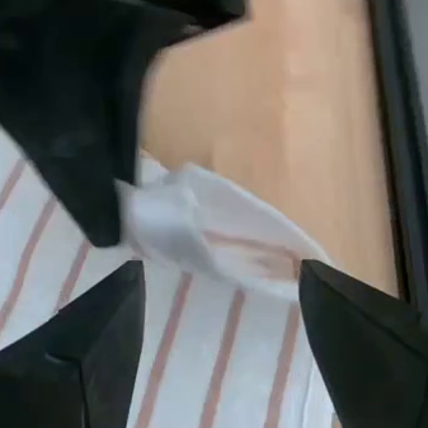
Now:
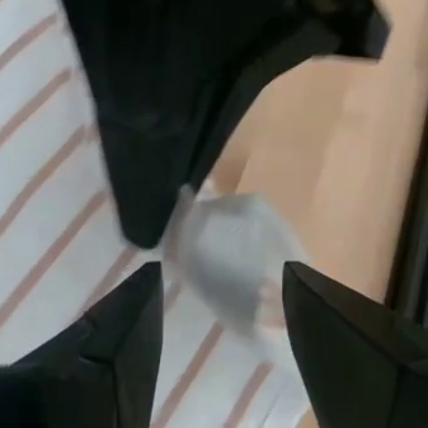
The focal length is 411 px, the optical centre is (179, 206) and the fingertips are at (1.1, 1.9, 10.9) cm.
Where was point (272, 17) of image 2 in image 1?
[117, 17]
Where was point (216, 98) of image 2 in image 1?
[108, 101]
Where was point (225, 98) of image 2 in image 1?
[115, 98]
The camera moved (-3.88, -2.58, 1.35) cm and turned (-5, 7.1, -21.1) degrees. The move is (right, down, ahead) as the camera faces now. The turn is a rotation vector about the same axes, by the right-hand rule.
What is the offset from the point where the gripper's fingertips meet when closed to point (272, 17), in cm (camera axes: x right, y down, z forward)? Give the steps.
Match in image 1: (117, 17)
Lens distortion: small
With the camera's turn undone = (117, 17) rotated by (5, -7.1, 21.1) degrees = (145, -51)
Disparity in x = 145 - 272 = -127 px
Pixels from centre = 145 - 179 = -34 px
Depth = (focal length * move right - pixels from centre * move ahead) / disparity = (411 * (-3.88) - (-34) * 1.35) / (-127) = (-1594.68 - (-45.9)) / (-127) = -1548.78 / (-127) = 12.2 cm
Right of the camera = (x - centre x) * depth / focal length = (272 - 179) * 12.2 / 411 = 2.8 cm
Down from the camera = (y - centre y) * depth / focal length = (17 - 206) * 12.2 / 411 = -5.6 cm
From the fingertips = (right, down, depth) - fingertips = (2.8, -5.6, 12.2) - (1.1, 1.9, 10.9) = (1.7, -7.5, 1.3) cm
Between the fingers? no
